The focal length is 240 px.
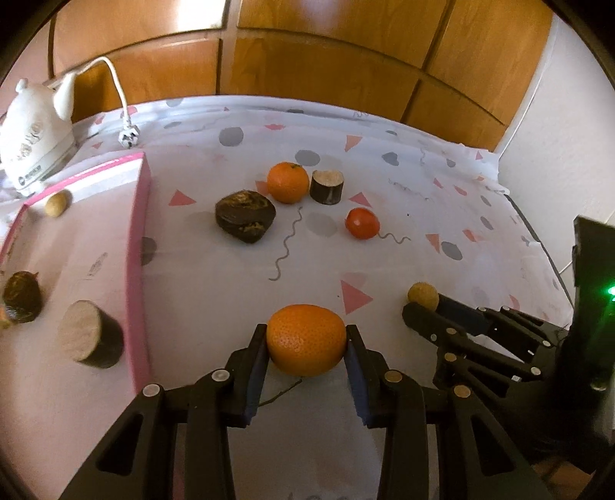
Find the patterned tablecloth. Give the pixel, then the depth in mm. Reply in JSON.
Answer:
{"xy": [422, 230], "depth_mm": 237}

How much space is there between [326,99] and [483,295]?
1.370 ft

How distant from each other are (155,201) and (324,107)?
0.35 meters

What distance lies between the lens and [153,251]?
149 millimetres

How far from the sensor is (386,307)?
0.551ft

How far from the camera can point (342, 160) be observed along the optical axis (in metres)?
0.28

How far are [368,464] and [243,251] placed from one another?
0.544 feet

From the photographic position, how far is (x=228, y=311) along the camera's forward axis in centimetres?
13.9

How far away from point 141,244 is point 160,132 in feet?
0.77

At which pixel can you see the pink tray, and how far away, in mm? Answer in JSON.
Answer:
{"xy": [138, 246], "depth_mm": 136}

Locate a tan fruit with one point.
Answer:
[58, 202]

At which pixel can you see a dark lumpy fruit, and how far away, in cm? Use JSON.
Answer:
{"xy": [244, 217], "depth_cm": 16.3}

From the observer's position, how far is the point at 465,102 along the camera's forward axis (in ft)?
1.20

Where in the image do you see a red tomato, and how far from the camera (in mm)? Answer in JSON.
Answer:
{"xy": [361, 224], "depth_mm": 194}

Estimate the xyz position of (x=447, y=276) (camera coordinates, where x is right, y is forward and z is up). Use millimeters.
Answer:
(141, 204, -9)

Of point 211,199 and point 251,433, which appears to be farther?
point 211,199

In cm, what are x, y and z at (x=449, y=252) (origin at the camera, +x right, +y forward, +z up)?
(15.9, 22.7, 1.7)

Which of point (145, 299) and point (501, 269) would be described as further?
point (501, 269)

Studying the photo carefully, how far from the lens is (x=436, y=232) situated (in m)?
0.24

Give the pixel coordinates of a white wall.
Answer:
[558,135]

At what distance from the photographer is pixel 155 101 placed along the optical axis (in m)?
0.28

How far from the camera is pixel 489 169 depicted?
17.14 inches
